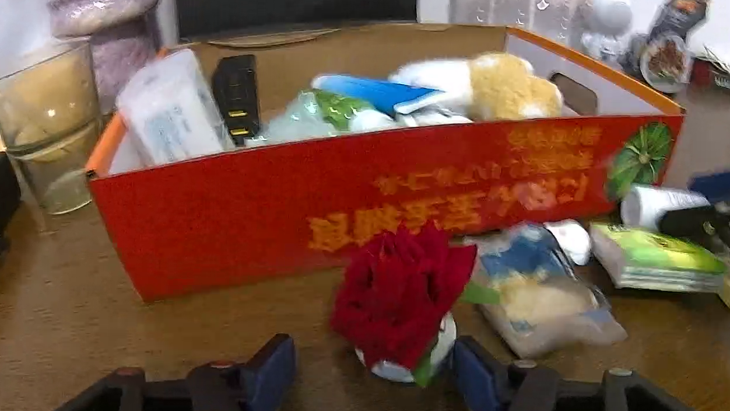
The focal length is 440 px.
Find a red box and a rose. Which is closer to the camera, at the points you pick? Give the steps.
Red box: at (240, 216), depth ≈ 17.1 cm
Rose: at (402, 282), depth ≈ 14.4 cm
Depths: 14.4 < 17.1
Answer: rose
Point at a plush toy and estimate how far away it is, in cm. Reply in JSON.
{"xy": [506, 87], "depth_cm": 28.1}
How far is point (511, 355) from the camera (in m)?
0.17
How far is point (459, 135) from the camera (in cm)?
17.5
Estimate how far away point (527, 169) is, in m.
0.20
